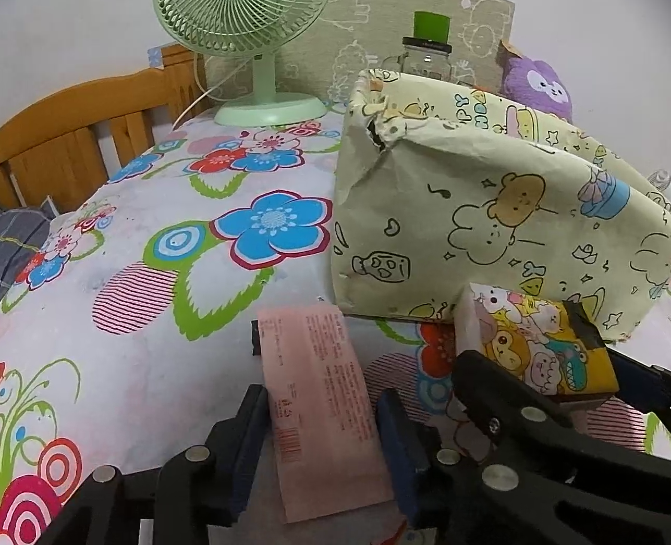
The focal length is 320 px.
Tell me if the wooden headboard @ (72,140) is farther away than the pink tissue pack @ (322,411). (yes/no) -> yes
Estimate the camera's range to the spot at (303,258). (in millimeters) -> 187 mm or so.
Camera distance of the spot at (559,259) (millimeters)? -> Approximately 112 mm.
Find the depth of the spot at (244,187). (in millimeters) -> It's roughly 254 mm from the lens.
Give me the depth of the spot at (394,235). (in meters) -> The depth is 0.111 m.
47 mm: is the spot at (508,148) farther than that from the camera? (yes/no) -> yes
